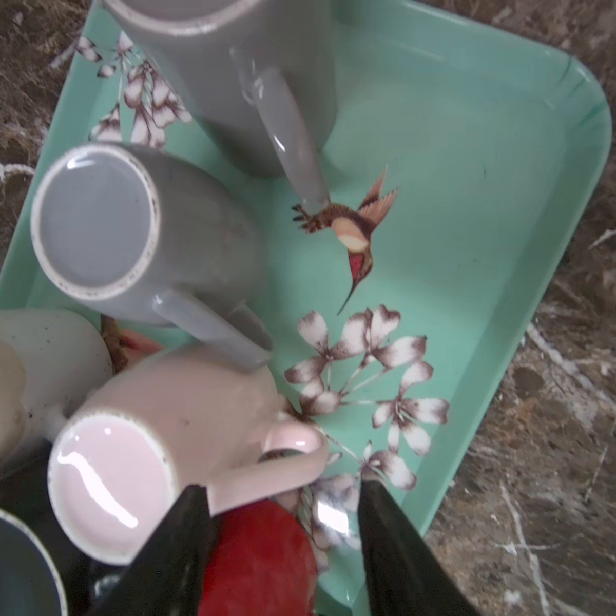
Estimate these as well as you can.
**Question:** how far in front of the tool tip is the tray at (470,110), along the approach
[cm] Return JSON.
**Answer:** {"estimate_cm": 15.8}

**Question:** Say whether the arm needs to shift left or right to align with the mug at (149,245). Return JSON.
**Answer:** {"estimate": "left"}

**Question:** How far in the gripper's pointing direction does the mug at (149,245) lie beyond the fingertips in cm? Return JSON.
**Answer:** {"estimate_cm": 5.2}

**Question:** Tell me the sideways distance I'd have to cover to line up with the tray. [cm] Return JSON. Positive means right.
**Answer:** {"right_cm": 10.5}

